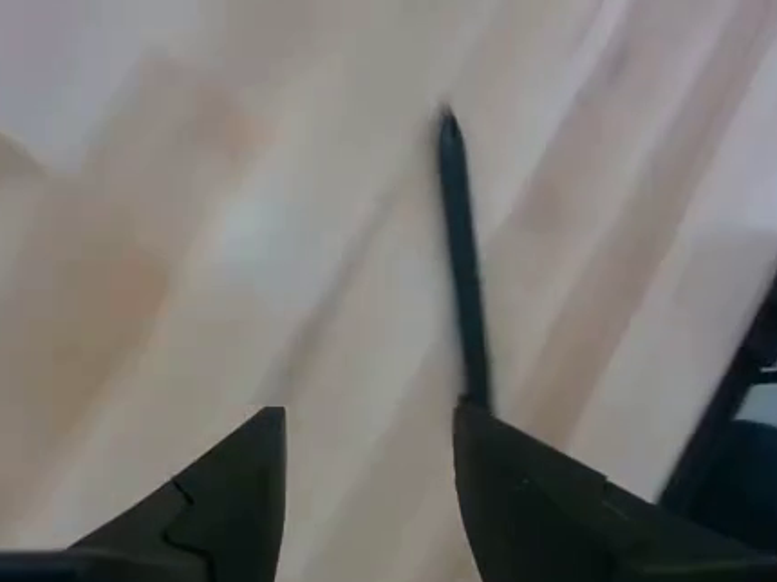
Input: To line the hand up with the black pen at x=459, y=253, how far left or right, and how far up or down?
A: 4.1 cm right, then 0.9 cm up
B: 4.1 cm left, then 0.9 cm up
Output: A
Input: Please estimate how far the black pen at x=459, y=253 lies ahead of the gripper tips along its pointing axis.
A: 11.5 cm
B: 5.6 cm
Output: A
